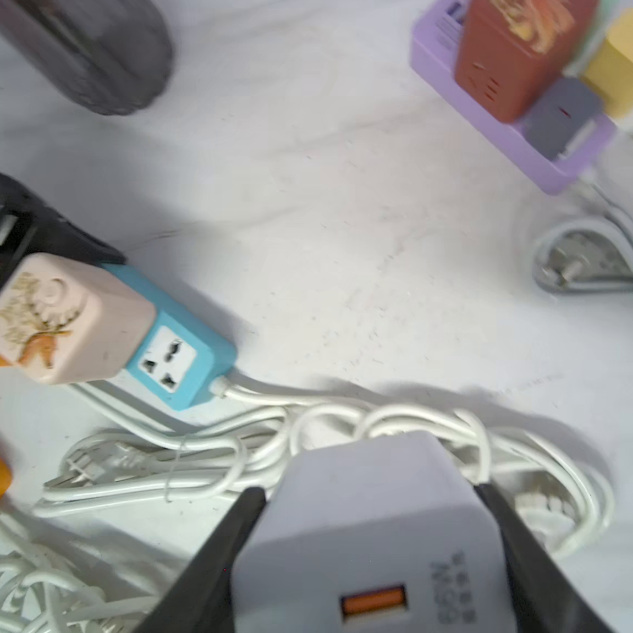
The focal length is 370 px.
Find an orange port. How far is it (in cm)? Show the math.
Position in the image: (386, 599)
Opposite edges: (341, 608), (405, 596)
Span in pixels = sqrt((405 - 341)^2 + (608 - 596)^2) = 65 px
Physical span: about 1.1 cm
Distance from the camera = focal length * physical span / span in pixels = 370 * 1.1 / 65 = 6.3 cm
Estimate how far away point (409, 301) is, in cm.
28.2
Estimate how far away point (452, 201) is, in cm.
28.7
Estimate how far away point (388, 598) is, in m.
0.065
